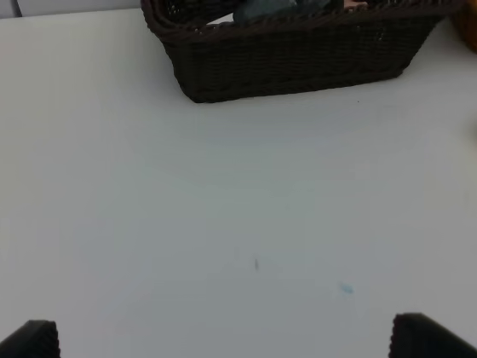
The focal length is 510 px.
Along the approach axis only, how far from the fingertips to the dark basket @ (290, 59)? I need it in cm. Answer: 36.8 centimeters
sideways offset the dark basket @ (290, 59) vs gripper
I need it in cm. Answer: Right 6.9 centimeters
